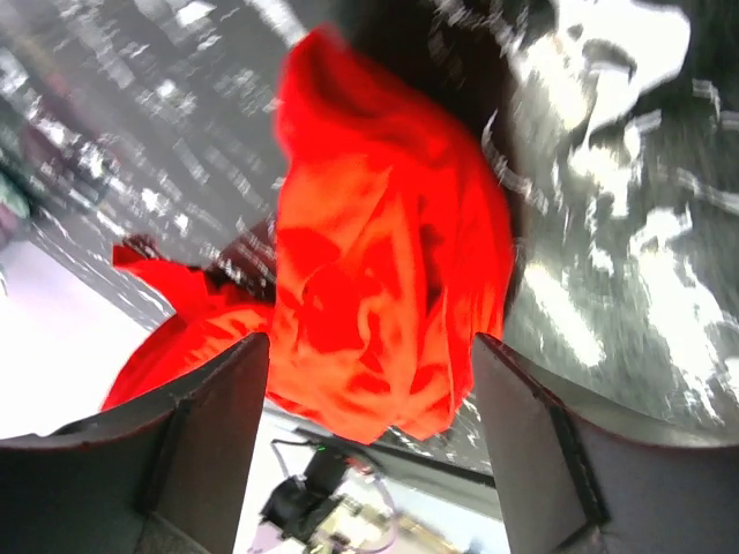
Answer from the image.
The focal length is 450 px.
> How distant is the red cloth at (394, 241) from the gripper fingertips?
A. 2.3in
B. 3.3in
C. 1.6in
A
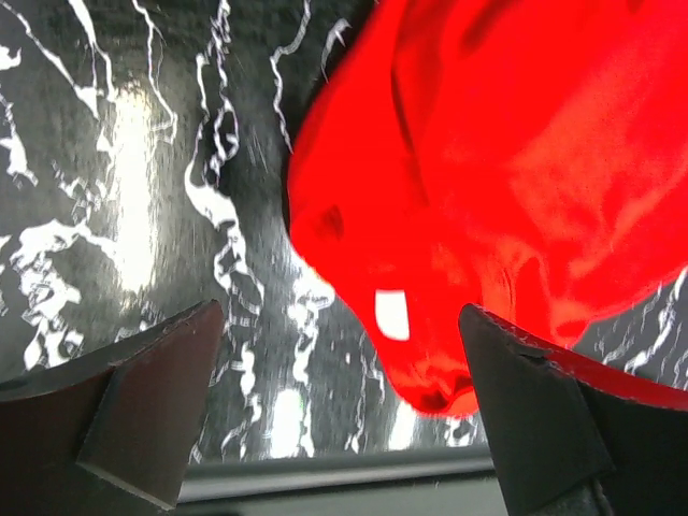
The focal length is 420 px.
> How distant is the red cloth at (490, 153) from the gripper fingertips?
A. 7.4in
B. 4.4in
B
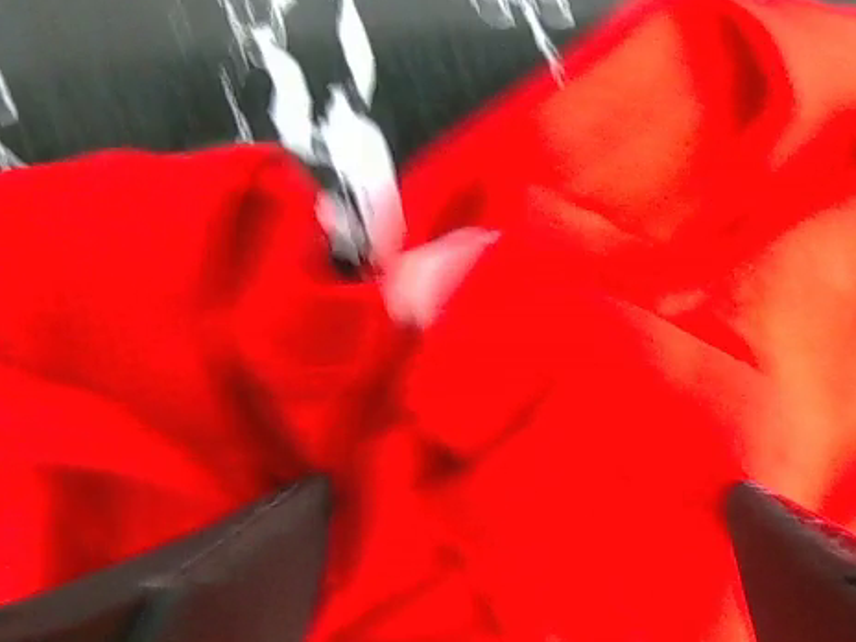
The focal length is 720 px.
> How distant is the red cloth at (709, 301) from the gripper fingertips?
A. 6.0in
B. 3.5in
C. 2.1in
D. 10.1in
C
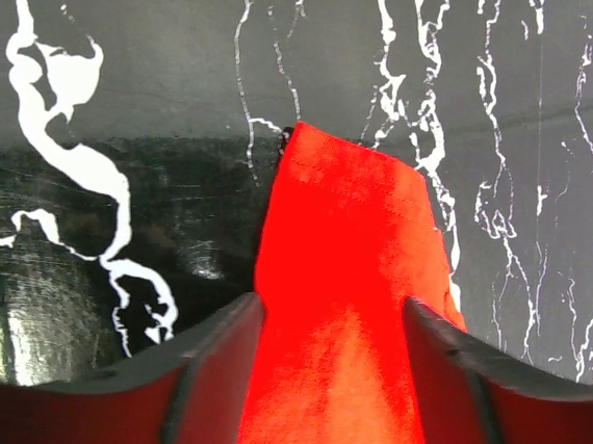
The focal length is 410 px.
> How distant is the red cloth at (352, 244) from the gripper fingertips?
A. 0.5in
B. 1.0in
B
